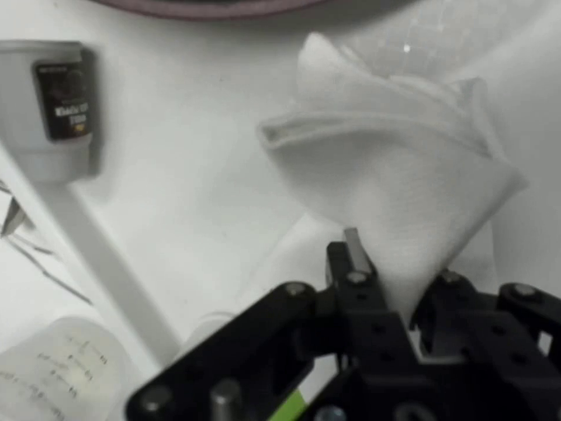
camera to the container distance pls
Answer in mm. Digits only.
210

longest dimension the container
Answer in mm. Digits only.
70

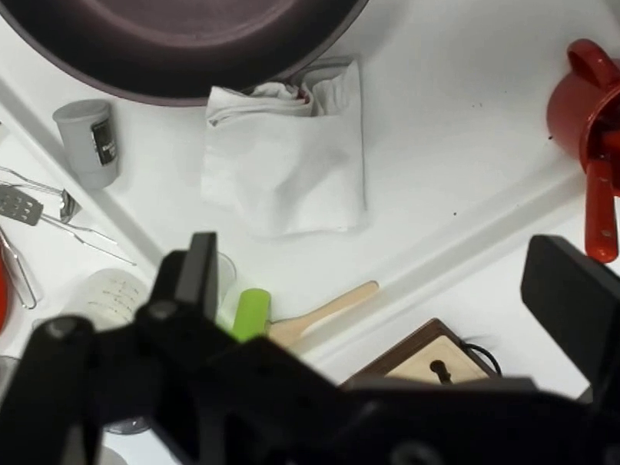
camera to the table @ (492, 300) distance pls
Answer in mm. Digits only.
519

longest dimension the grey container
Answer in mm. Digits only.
77

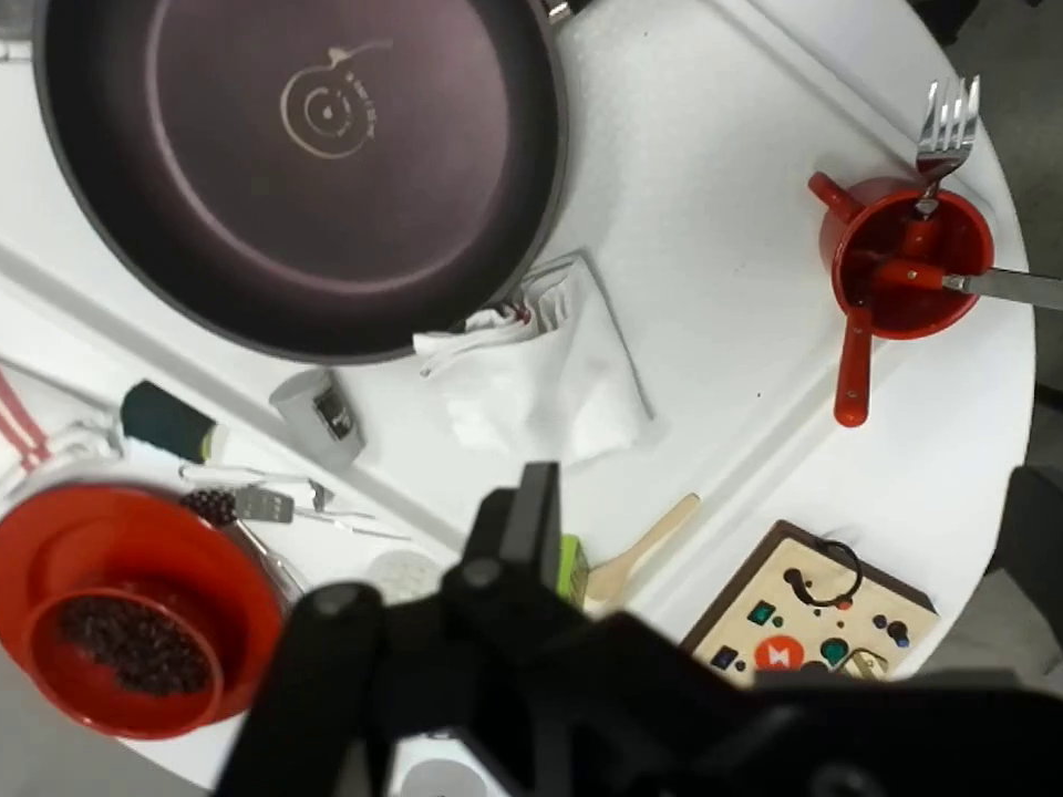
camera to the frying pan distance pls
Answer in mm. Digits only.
550

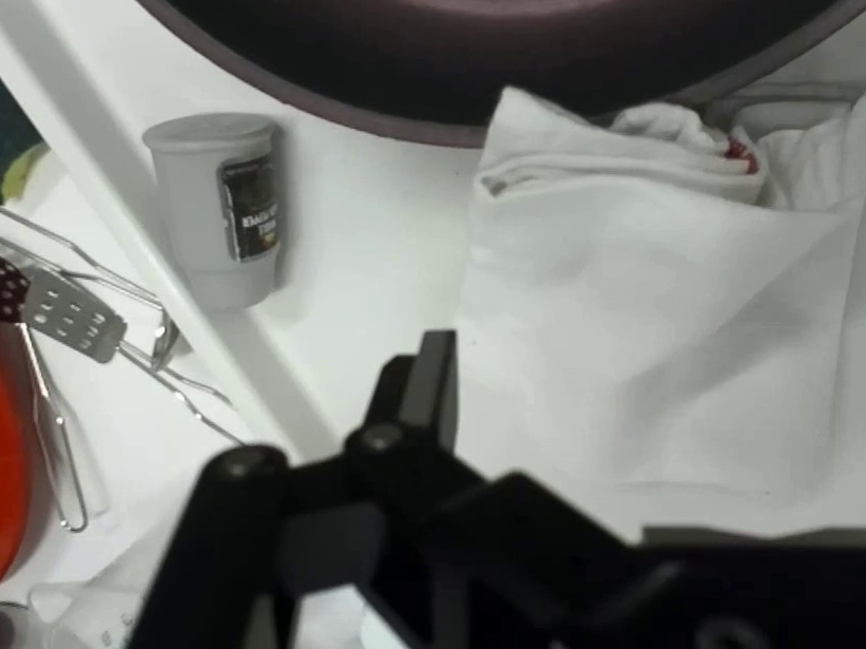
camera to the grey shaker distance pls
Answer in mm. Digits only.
283

